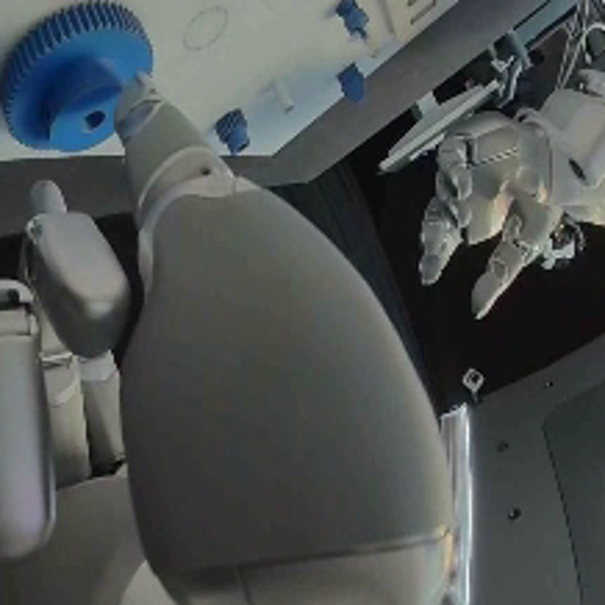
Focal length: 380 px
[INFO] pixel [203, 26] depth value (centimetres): 13.9
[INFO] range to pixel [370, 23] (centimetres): 24.5
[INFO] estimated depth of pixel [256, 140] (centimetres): 31.9
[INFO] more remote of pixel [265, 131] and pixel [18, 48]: pixel [265, 131]
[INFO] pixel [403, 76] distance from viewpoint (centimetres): 44.8
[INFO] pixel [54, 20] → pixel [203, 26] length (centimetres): 7.1
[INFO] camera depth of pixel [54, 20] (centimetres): 8.2
